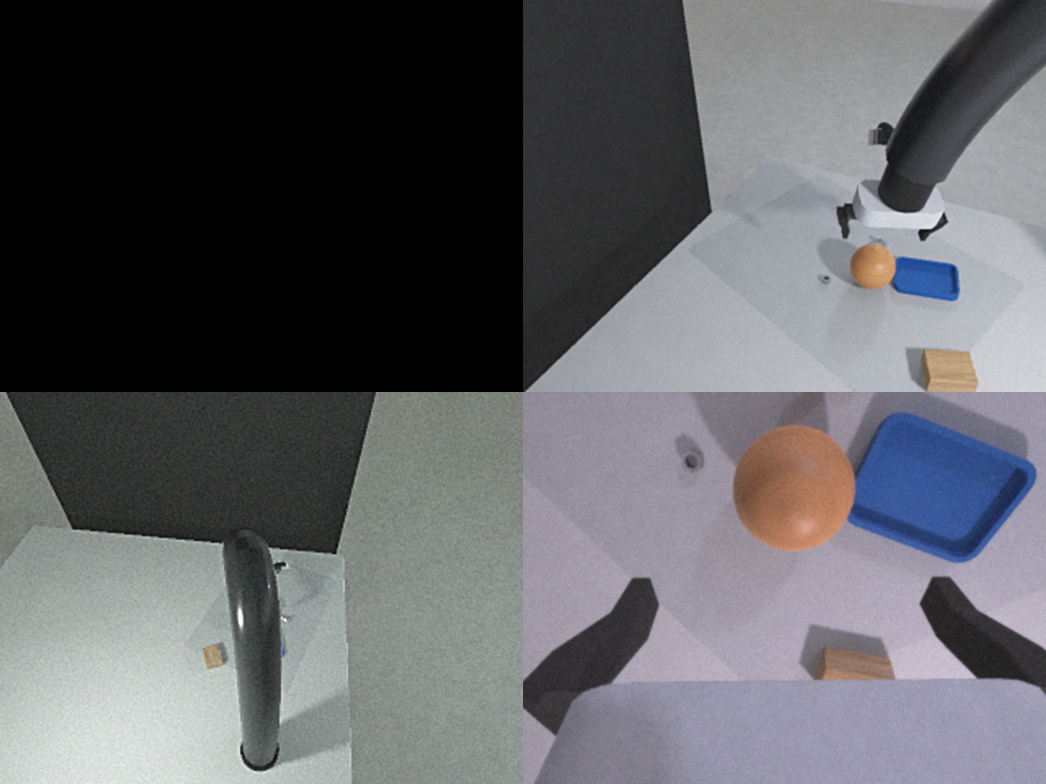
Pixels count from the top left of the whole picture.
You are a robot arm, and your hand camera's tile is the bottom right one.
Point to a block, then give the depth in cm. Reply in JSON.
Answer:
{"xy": [853, 665], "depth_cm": 26.2}

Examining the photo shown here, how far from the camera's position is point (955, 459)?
184 mm

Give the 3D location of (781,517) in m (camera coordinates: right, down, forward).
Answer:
(-0.001, -0.034, 0.145)

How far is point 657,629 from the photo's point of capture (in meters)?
0.283

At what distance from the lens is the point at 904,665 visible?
0.926ft

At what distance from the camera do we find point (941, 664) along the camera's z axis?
0.911 ft

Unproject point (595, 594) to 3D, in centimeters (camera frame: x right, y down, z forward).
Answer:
(-16.6, 0.5, 26.7)

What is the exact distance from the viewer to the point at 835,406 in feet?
0.575

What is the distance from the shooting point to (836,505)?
0.486 ft

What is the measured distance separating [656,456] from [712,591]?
0.109 m

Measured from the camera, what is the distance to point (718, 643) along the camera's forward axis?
0.286m

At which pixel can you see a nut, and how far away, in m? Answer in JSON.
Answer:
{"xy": [689, 464], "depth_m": 0.196}

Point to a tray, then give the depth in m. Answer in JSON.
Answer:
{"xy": [936, 488], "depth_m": 0.194}

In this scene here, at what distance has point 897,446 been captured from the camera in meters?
0.182

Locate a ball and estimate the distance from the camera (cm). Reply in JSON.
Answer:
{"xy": [794, 488], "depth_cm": 13.9}
